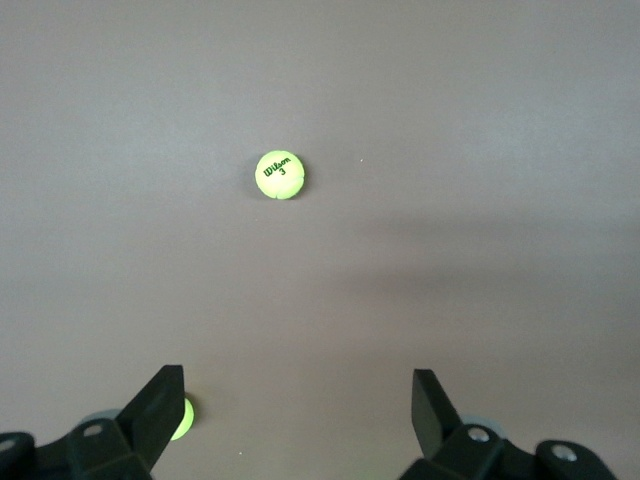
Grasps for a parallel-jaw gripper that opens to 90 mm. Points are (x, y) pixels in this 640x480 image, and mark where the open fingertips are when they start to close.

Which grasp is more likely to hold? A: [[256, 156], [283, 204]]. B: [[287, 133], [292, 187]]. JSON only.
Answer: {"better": "A", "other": "finger_hits_object"}

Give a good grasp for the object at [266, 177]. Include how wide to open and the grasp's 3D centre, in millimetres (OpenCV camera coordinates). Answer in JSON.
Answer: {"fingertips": [[274, 204], [286, 145]], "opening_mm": 86, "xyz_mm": [-61, -98, 554]}

